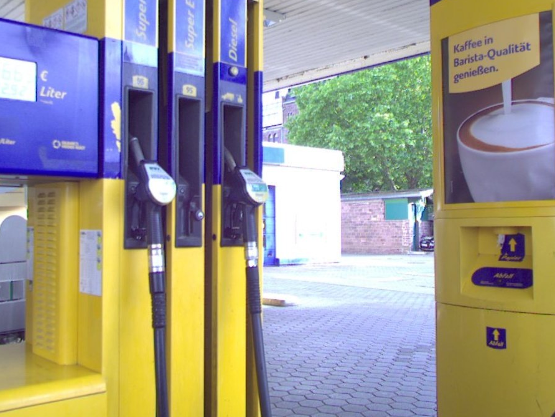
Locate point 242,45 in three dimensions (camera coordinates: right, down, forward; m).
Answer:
(-0.12, -0.52, 2.03)

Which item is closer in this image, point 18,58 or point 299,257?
point 18,58

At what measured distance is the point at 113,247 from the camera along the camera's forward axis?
70.6ft

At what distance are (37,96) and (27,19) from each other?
0.18 metres

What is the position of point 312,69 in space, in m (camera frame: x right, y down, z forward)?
(0.74, -2.92, 13.65)

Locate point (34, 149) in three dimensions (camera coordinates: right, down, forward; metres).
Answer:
(-0.51, -0.12, 1.26)

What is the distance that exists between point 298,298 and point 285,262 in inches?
445

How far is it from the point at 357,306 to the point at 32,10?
10.4 m

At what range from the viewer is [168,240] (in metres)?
20.0

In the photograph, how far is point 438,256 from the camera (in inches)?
156

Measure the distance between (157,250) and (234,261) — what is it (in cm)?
938

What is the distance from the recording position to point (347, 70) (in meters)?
13.1

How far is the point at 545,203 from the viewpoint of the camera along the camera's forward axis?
3.46 meters

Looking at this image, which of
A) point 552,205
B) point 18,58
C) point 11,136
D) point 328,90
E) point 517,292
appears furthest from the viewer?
point 328,90

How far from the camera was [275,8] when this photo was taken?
1.87 meters

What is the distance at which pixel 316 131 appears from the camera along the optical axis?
40265 millimetres

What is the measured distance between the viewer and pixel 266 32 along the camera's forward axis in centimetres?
200

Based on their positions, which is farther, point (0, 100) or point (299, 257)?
point (299, 257)

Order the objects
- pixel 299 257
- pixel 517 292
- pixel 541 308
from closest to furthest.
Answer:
pixel 541 308 → pixel 517 292 → pixel 299 257

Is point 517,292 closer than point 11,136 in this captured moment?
No

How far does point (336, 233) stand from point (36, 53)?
80.9ft

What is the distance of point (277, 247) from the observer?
23.7 meters

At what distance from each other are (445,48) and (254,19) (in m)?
2.24
